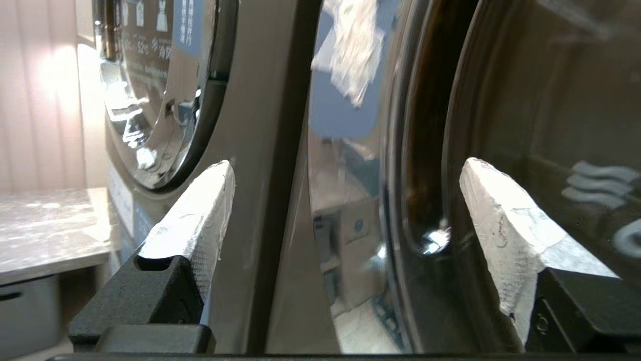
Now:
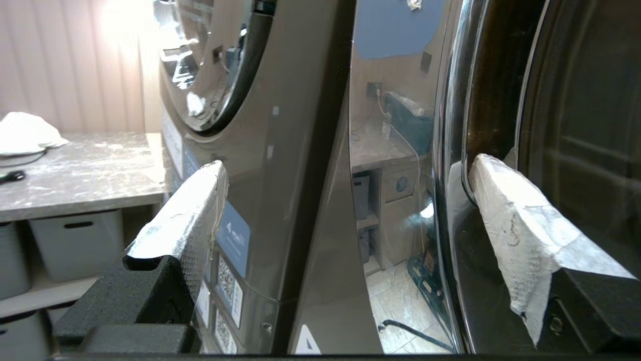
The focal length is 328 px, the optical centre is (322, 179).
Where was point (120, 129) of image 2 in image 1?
[56, 186]
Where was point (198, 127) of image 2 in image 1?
[151, 185]
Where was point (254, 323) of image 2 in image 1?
out of view
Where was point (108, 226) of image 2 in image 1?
[41, 296]
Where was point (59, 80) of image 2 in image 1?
out of view
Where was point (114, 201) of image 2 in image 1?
[50, 266]
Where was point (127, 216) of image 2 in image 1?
[66, 281]
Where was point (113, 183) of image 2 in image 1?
[48, 246]
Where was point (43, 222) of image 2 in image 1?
out of view
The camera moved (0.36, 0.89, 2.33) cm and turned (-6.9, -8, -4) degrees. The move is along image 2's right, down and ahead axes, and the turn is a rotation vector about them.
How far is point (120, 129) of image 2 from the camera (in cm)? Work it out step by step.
In image 1: (56, 186)
Lens distortion: small
Corrected for the turn = (56, 186) rotated by (6.9, 8, 4) degrees = (124, 132)
Shift in x = 124 − 120 = 4 px, too small to triangulate
Depth by eye ≈ 138.5 cm
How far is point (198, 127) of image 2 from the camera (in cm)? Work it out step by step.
In image 1: (151, 185)
Lens distortion: small
Corrected for the turn = (151, 185) rotated by (6.9, 8, 4) degrees = (206, 136)
Shift in y = 136 − 127 = 9 px, too small to triangulate
Depth by eye ≈ 48.8 cm
